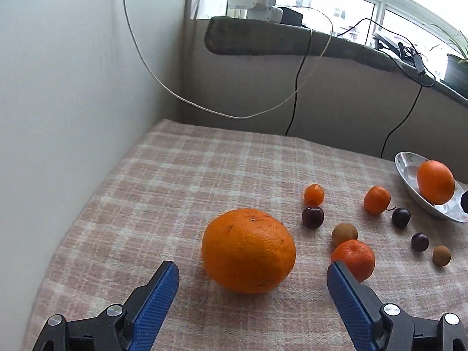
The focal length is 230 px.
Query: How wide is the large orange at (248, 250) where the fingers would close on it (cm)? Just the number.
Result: 6.8
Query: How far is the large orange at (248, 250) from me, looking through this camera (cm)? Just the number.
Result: 14.6
